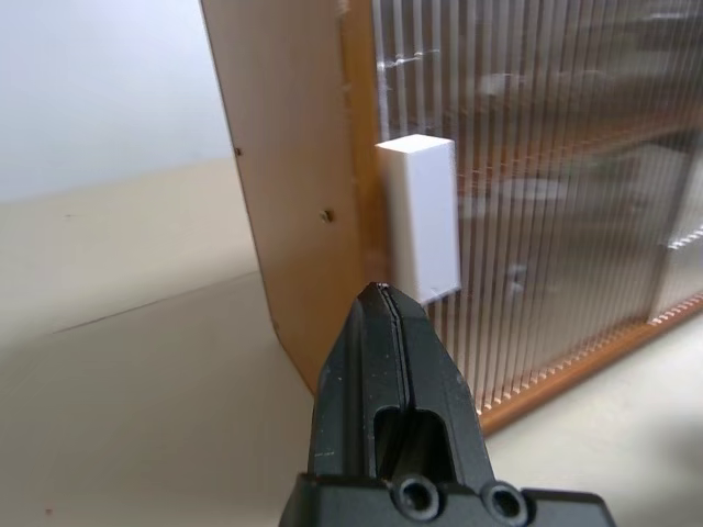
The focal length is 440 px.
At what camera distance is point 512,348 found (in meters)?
0.209

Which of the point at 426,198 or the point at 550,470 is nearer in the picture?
the point at 426,198

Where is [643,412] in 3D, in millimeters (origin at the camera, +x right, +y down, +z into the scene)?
(152, 77, 224)

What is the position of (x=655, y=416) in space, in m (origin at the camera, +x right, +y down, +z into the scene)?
(0.157, 0.079, 0.221)

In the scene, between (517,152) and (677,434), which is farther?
(677,434)

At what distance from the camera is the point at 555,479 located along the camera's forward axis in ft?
0.659

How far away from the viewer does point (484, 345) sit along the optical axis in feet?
0.644

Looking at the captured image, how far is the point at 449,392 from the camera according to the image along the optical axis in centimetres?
7.1

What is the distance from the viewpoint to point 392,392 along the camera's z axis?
68 millimetres

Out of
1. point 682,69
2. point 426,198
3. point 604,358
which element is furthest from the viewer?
point 604,358

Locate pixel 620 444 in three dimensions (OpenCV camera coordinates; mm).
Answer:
(132, 89, 211)

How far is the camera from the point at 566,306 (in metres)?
0.218

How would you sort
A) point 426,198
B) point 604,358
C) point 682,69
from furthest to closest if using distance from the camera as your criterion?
point 604,358 → point 682,69 → point 426,198

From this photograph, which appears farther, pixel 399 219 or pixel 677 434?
pixel 677 434

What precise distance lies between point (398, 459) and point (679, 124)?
0.712ft

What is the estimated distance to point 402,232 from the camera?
130 millimetres

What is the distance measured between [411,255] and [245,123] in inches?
4.46

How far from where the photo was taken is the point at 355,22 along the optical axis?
0.109 meters

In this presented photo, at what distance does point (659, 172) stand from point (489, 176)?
0.381ft

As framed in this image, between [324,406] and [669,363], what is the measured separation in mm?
263

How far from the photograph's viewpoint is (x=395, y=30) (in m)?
0.112

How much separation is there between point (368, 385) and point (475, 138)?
104mm
